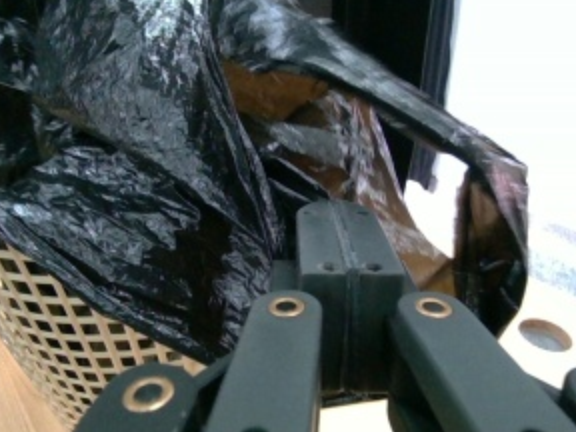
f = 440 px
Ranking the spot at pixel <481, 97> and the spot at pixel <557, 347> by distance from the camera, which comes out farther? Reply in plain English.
As for the spot at pixel <481, 97> and the spot at pixel <557, 347>, the farther away is the spot at pixel <481, 97>.
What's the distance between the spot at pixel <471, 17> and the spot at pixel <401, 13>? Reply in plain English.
A straight line from the spot at pixel <471, 17> to the spot at pixel <401, 13> would be 0.50 meters long.
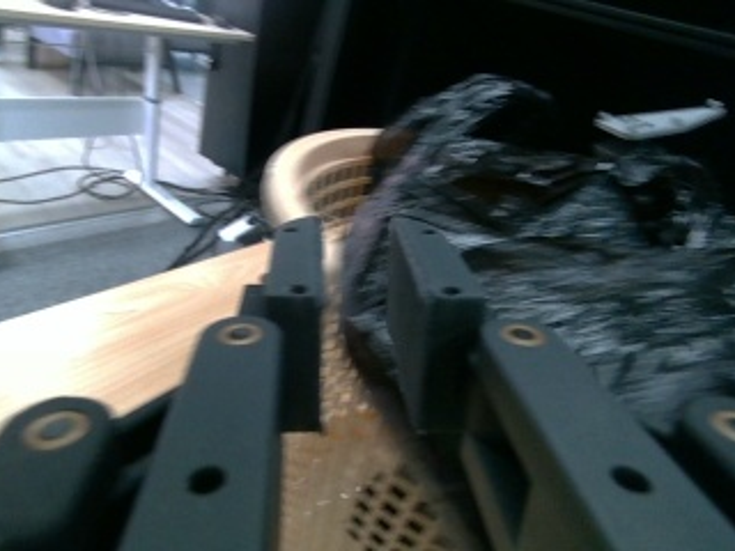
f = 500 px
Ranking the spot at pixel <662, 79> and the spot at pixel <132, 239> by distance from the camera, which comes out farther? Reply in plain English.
As for the spot at pixel <662, 79> and the spot at pixel <132, 239>, the farther away is the spot at pixel <132, 239>.
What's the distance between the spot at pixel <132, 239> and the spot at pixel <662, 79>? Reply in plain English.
A straight line from the spot at pixel <132, 239> to the spot at pixel <662, 79> would be 1.62 meters long.
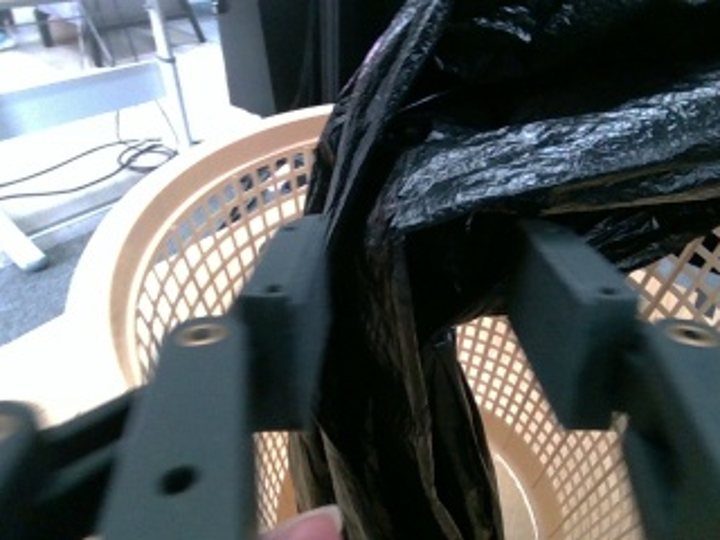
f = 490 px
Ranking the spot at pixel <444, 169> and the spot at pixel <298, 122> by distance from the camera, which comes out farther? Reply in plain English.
As for the spot at pixel <444, 169> and the spot at pixel <298, 122>, the farther away is the spot at pixel <298, 122>.
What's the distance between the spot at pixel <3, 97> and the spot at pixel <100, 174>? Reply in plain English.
A straight line from the spot at pixel <3, 97> to the spot at pixel <100, 174> would be 0.43 meters long.
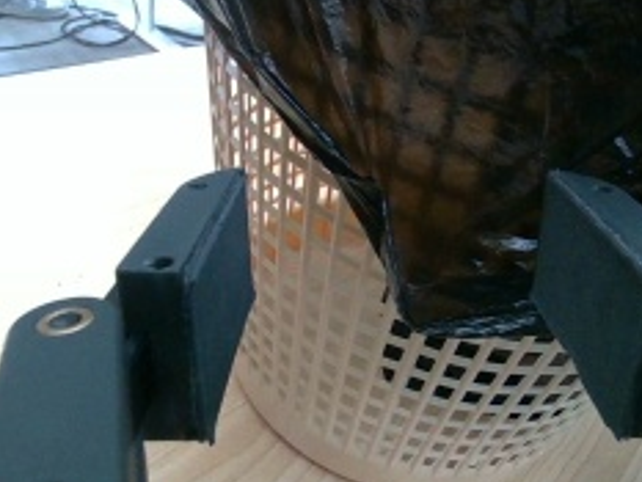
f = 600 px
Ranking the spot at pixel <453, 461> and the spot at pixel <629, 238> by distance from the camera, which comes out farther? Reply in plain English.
As for the spot at pixel <453, 461> and the spot at pixel <629, 238>, the farther away is the spot at pixel <453, 461>.
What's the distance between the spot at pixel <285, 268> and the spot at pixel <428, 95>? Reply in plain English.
A straight line from the spot at pixel <285, 268> to the spot at pixel <428, 95> would be 0.09 meters long.
